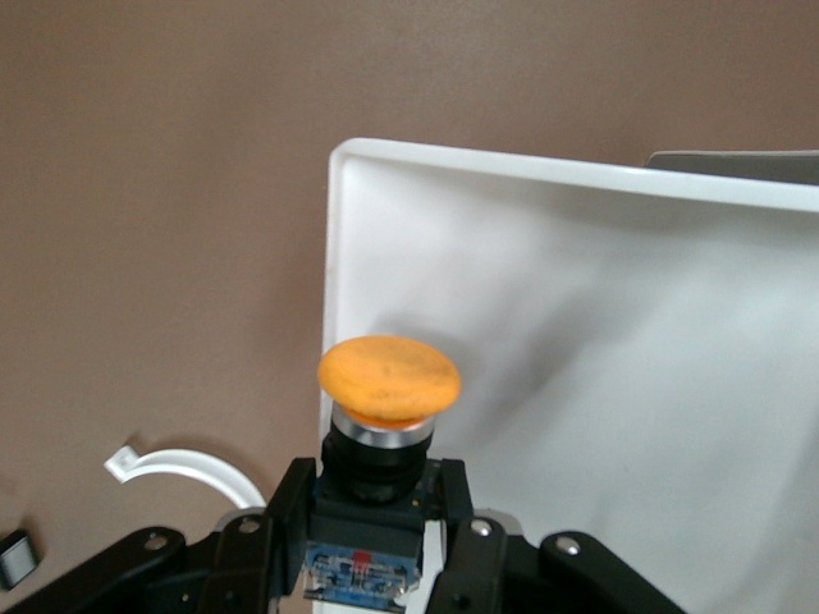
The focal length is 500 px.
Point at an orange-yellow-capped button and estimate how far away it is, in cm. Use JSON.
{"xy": [390, 383], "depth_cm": 13.1}
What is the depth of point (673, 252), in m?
0.150
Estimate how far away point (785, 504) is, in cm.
16.9
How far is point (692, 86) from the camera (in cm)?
33.3
